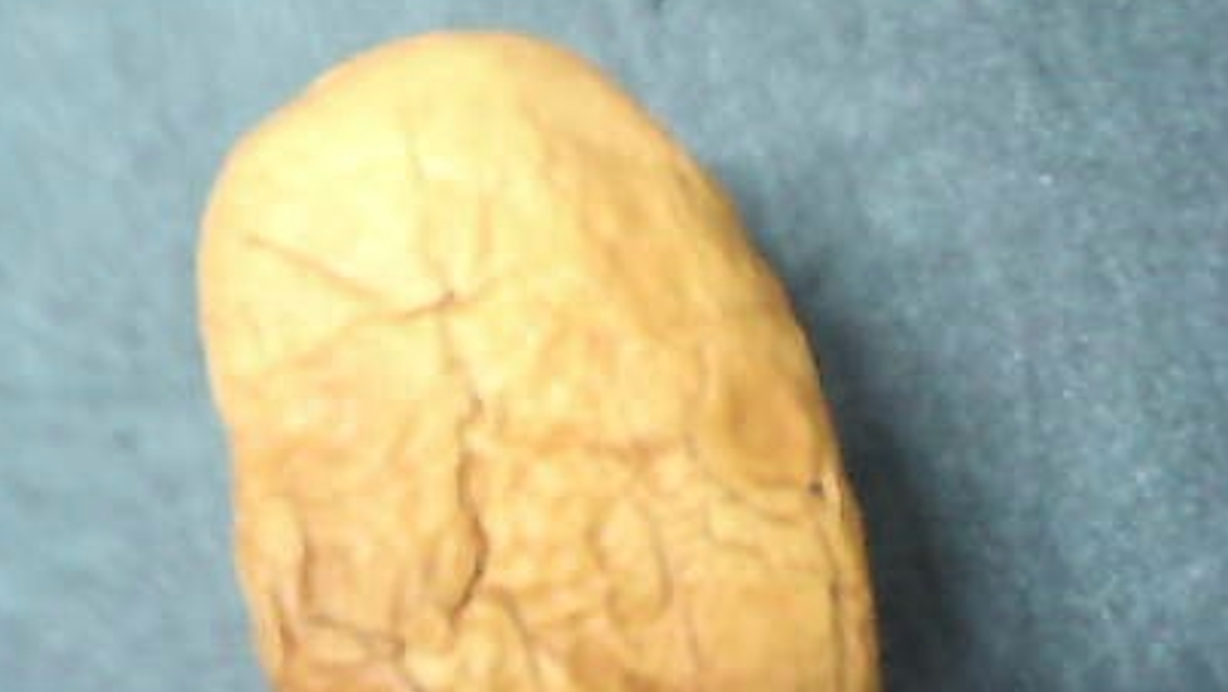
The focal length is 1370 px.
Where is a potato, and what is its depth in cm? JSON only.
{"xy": [537, 577], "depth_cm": 10.3}
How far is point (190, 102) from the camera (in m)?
0.165
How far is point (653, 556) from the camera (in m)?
0.102
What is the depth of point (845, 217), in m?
0.155
